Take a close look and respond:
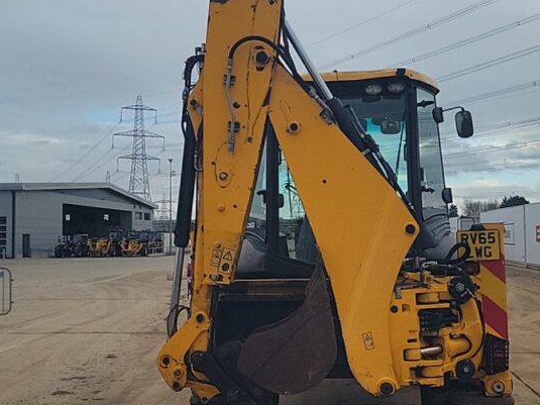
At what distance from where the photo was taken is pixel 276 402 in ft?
20.1

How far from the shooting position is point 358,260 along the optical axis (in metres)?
4.73

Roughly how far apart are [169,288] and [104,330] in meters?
9.79

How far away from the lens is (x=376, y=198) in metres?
4.79

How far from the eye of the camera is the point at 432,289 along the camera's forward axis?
4.80 metres

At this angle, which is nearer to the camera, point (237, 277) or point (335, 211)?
point (335, 211)

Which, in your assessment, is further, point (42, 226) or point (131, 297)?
point (42, 226)

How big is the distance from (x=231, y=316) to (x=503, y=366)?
200 centimetres

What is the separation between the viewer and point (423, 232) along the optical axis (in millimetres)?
5848

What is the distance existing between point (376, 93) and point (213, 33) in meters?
1.71

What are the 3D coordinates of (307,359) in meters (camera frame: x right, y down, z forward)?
(0.25, 1.03, 4.77)

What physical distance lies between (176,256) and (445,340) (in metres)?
2.02

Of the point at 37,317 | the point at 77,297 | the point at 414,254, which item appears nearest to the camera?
the point at 414,254

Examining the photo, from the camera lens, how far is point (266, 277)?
583cm

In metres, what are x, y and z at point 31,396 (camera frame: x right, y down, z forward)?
(-2.50, 2.04, 7.63)

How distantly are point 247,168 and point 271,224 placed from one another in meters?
1.18

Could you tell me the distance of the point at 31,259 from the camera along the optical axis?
161ft

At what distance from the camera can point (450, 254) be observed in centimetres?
542

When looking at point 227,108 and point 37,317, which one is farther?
point 37,317

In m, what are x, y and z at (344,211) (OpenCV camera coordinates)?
(0.49, 0.06, 4.81)

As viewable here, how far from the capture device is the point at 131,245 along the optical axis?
175 feet

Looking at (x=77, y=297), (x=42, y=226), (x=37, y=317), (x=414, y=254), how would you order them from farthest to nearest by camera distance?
1. (x=42, y=226)
2. (x=77, y=297)
3. (x=37, y=317)
4. (x=414, y=254)

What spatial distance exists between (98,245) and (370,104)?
48.8 m
